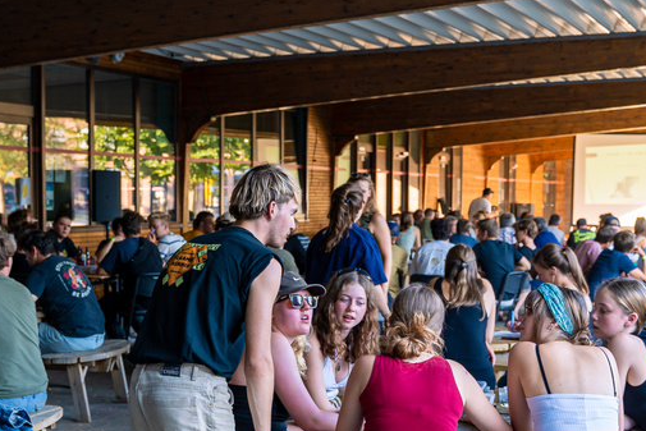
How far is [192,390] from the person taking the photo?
2.92 m

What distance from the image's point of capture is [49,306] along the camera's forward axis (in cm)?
645

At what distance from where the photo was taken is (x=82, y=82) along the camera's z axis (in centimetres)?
1266

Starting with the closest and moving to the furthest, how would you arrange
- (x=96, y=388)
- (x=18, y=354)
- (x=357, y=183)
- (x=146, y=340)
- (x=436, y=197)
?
(x=146, y=340)
(x=18, y=354)
(x=357, y=183)
(x=96, y=388)
(x=436, y=197)

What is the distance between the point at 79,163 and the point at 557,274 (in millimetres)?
8198

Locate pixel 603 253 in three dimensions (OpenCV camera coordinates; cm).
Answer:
(238, 33, 874)

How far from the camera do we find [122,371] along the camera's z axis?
7.34m

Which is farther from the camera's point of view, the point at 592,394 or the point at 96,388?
the point at 96,388

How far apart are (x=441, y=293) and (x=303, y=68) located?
28.4 ft

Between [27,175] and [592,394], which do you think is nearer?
[592,394]

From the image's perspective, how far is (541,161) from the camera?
99.4 ft

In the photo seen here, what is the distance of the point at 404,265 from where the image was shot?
32.9 feet

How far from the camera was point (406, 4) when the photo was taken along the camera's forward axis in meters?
8.36

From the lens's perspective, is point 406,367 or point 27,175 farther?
point 27,175

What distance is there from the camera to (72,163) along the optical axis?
12.4 metres

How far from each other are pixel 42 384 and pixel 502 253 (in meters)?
5.30

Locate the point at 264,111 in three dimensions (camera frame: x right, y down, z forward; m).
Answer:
(-0.88, -1.55, 15.70)

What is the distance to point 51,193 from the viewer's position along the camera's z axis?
12.0 metres

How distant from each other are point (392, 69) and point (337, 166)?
5579 millimetres

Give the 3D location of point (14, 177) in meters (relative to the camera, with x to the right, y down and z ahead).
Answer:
(-3.39, -0.42, 11.55)

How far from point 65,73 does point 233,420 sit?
10.0m

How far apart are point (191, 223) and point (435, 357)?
1149 cm

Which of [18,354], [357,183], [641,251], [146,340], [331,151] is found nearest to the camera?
[146,340]
